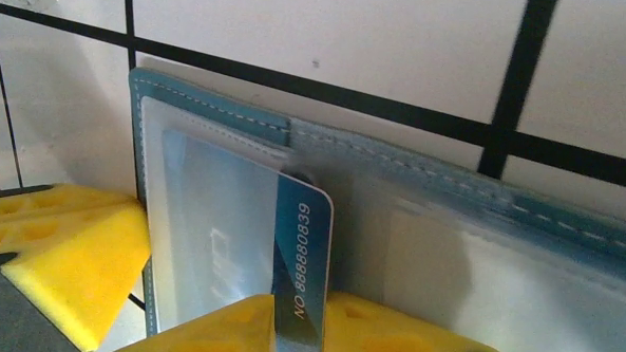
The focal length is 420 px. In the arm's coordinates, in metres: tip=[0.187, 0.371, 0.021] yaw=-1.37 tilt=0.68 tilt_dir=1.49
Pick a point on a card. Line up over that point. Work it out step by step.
Card: pixel (304, 241)
Going straight down, the gripper lands at: (297, 316)
Gap right in the image: about 0.005 m
Gap up in the image: about 0.021 m
Image right, in the arm's axes = (cos(yaw), sin(yaw)) = (cos(-1.37), sin(-1.37)) = (0.199, -0.980)
Image up, in the arm's axes = (-sin(yaw), cos(yaw)) = (0.980, 0.199)
Move = gap right * image right + gap up * image up = 0.005 * (0.199, -0.980) + 0.021 * (0.980, 0.199) = (0.022, -0.001) m
Target = tip + move = (0.187, 0.371) + (0.022, -0.001) = (0.209, 0.370) m
Length of the move = sqrt(0.022^2 + (-0.001)^2) = 0.022 m
Lined up to begin with (within 0.02 m)? 0.022 >= 0.02, so no
